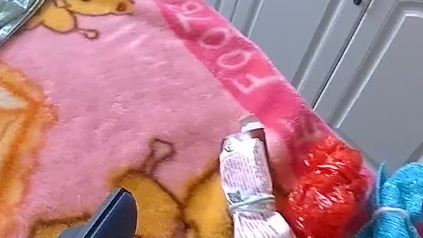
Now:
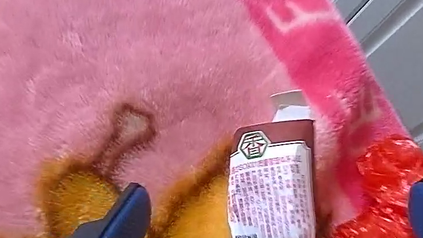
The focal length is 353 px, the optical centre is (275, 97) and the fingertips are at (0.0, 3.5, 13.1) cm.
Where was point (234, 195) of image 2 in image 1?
[224, 173]
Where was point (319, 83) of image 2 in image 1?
[271, 116]
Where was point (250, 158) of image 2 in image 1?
[230, 151]
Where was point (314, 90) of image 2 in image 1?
[268, 121]
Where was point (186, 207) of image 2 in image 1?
[198, 189]
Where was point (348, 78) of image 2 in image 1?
[290, 112]
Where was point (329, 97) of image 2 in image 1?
[278, 123]
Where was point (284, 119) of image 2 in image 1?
[246, 130]
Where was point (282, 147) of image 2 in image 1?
[246, 142]
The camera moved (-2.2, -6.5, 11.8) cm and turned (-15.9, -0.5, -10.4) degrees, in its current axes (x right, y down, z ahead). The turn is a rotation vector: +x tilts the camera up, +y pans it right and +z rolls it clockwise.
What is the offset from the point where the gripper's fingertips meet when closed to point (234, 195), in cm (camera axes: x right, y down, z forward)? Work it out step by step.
In image 1: (224, 173)
Lens distortion: small
Without the rotation = (224, 173) rotated by (15.9, 0.5, 10.4) degrees = (224, 64)
Parallax in y = 64 − 195 = -131 px
Pixels from centre = 64 − 97 = -33 px
Depth = (focal length × move down − pixels from centre × move ahead) / parallax = (353 × (-6.5) − (-33) × 11.8) / (-131) = (-2294.5 − (-389.4)) / (-131) = -1905.1 / (-131) = 14.5 cm
Right of the camera ≈ -1.7 cm
Down from the camera ≈ 4.2 cm
Offset = (right, down, depth) − fingertips = (-1.7, 4.2, 14.5) − (0.0, 3.5, 13.1) = (-1.7, 0.7, 1.4) cm
Between the fingers? maybe
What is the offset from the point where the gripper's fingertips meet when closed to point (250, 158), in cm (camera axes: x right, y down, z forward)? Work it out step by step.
In image 1: (230, 151)
Lens distortion: small
Without the rotation = (230, 151) rotated by (15.9, 0.5, 10.4) degrees = (233, 44)
Parallax in y = 44 − 158 = -114 px
Pixels from centre = 44 − 97 = -53 px
Depth = (focal length × move down − pixels from centre × move ahead) / parallax = (353 × (-6.5) − (-53) × 11.8) / (-114) = (-2294.5 − (-625.4)) / (-114) = -1669.1 / (-114) = 14.6 cm
Right of the camera = (x − centre x) × depth / focal length = (250 − 275) × 14.6 / 353 = -1.0 cm
Down from the camera = (y − centre y) × depth / focal length = (158 − 97) × 14.6 / 353 = 2.5 cm
Offset = (right, down, depth) − fingertips = (-1.0, 2.5, 14.6) − (0.0, 3.5, 13.1) = (-1.0, -1.0, 1.5) cm
Between the fingers? no
